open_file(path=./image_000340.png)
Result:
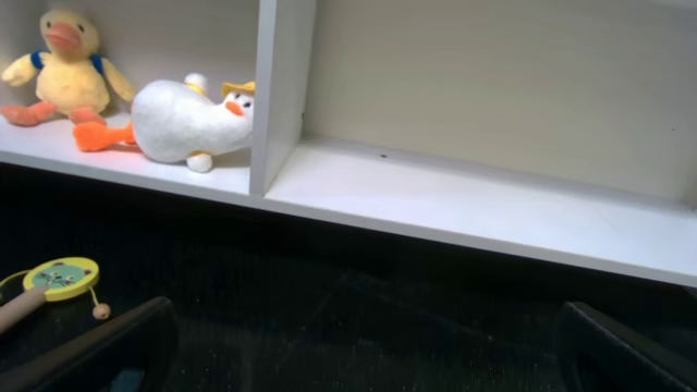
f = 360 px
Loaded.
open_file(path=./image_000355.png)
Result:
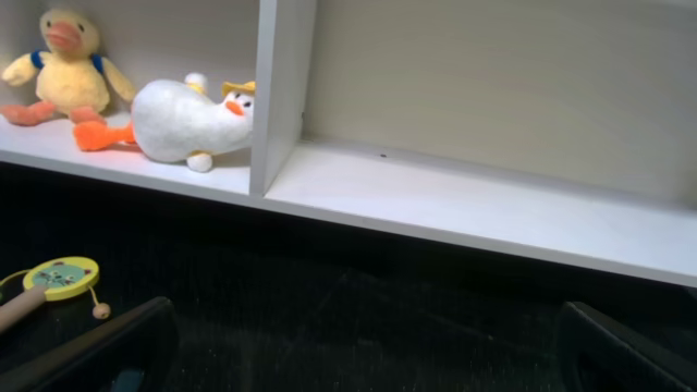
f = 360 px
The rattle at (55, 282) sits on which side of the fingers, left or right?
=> left
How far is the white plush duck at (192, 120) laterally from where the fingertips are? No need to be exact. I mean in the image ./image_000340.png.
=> 14cm left
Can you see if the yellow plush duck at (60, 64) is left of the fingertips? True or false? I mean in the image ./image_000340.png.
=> true
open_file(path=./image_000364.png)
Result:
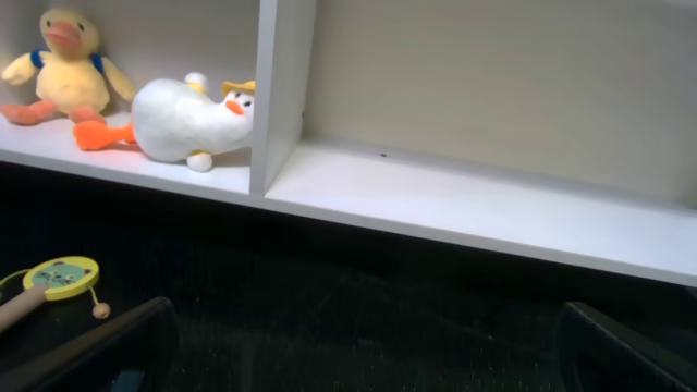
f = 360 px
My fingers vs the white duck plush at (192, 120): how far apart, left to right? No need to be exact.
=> 14cm left
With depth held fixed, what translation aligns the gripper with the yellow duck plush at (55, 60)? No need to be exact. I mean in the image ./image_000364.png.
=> 31cm left, 3cm up
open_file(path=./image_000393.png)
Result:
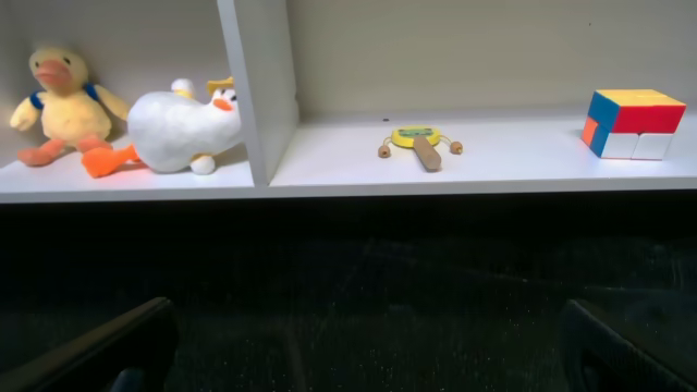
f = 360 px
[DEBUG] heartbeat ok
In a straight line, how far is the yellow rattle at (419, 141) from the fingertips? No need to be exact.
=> about 28cm
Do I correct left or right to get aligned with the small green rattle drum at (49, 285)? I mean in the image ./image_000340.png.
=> left
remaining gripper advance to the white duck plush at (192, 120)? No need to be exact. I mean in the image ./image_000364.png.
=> about 23cm
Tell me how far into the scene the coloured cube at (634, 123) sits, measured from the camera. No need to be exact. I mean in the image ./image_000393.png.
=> about 31cm
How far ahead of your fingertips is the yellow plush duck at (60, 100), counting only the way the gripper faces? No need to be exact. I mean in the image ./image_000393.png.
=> about 31cm
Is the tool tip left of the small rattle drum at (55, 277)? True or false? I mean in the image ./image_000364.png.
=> false
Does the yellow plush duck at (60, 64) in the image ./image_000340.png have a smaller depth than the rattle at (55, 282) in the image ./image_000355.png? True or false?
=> false
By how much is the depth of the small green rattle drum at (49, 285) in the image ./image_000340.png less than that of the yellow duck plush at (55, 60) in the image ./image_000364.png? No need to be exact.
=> 9cm
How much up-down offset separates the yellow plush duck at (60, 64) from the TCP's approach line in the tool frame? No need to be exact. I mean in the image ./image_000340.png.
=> 2cm up
